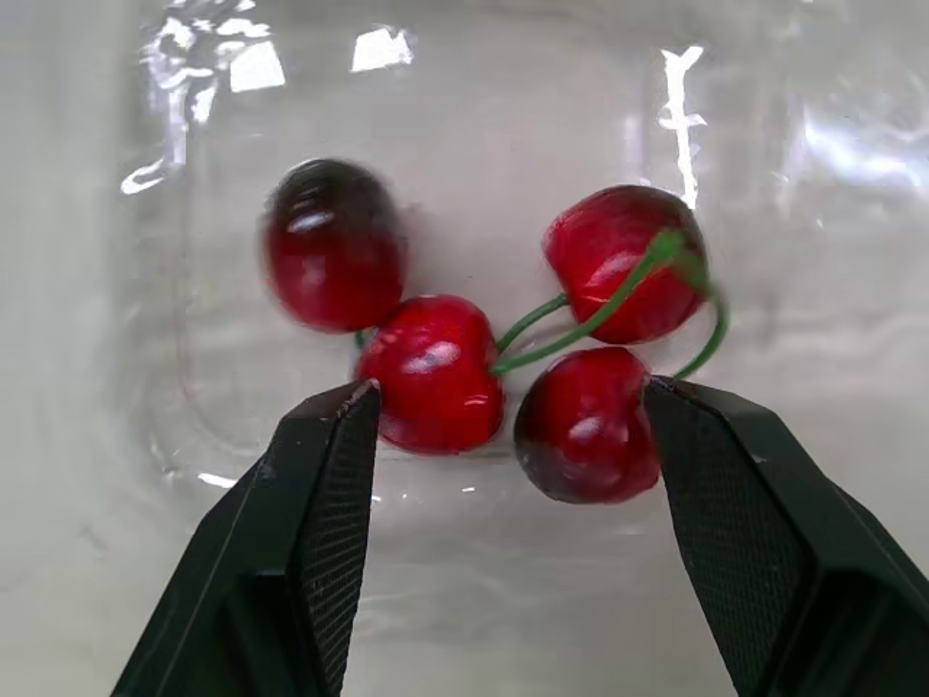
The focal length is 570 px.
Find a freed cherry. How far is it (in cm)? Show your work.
Location: (585, 449)
Opposite edges: (576, 352), (592, 502)
Apparent size = √((592 - 576)² + (502 - 352)²) = 151 px
Real size ≈ 3.0 cm
Distance = focal length · real size / apparent size = 570 · 3.0 / 151 = 11.3 cm
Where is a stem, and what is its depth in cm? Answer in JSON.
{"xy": [556, 304], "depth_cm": 12.0}
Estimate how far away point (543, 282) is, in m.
0.12
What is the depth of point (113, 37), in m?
0.12
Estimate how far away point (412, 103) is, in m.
0.12
